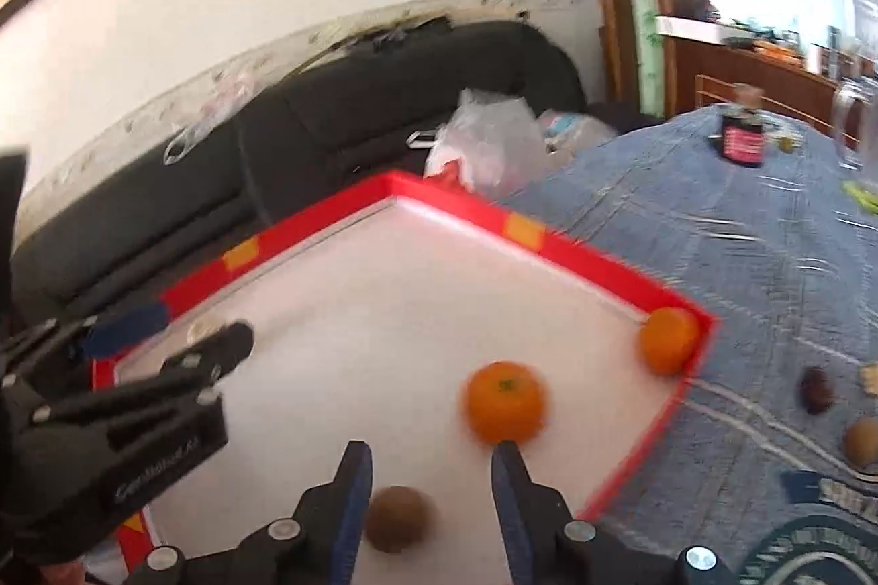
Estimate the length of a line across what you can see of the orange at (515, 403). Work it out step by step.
Real span ≈ 3.2 cm
Endpoints: (462, 403), (545, 403)
Span in the image = 545 - 462 = 83 px
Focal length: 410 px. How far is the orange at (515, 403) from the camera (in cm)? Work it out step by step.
Depth = focal length × real span / span in the image = 410 × 3.2 / 83 = 15.8 cm
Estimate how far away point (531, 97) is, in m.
1.03
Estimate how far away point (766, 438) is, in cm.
14.0
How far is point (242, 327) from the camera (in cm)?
17.0
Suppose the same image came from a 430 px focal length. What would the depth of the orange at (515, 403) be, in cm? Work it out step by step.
Depth = focal length × real span / span in the image = 430 × 3.2 / 83 = 16.6 cm
